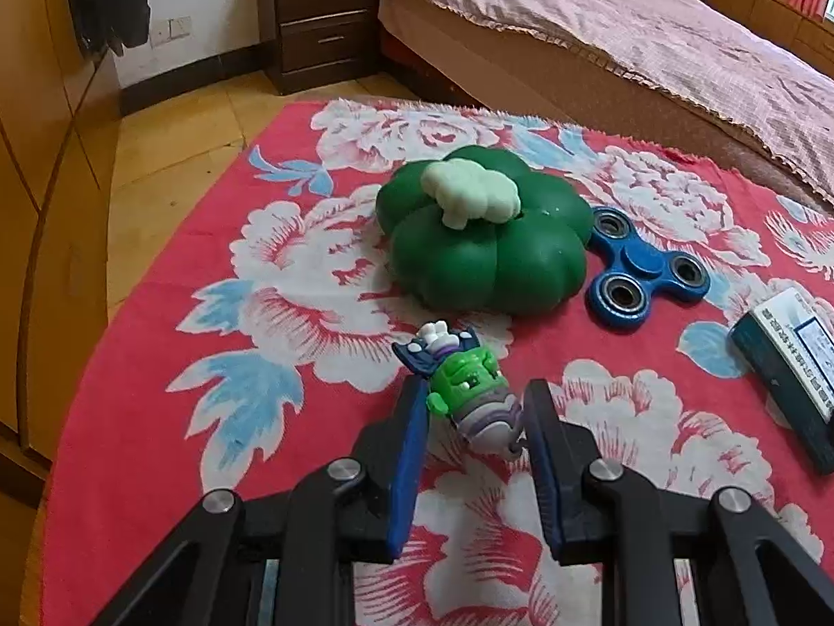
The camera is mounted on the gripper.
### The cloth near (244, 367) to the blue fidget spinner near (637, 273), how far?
roughly 169 millimeters

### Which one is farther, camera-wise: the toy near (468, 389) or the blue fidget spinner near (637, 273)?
the blue fidget spinner

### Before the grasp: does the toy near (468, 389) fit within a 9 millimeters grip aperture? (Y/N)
N

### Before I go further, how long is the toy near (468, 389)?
roughly 48 millimeters

